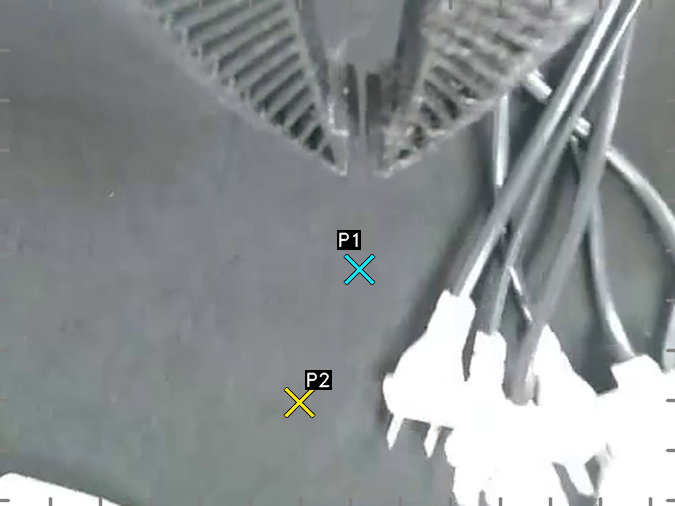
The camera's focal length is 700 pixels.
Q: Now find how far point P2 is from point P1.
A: 4.7 cm
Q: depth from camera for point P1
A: 21.6 cm
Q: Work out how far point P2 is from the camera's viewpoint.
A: 22.3 cm
